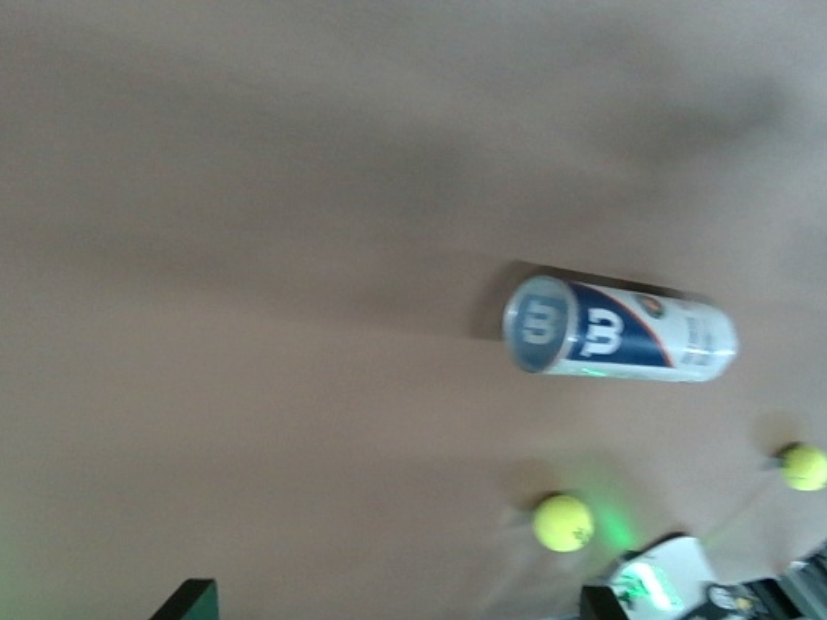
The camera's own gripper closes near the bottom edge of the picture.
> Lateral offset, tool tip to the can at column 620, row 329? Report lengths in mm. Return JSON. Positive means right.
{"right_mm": 149}
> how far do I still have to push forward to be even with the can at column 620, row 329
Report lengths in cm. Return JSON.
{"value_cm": 31.2}
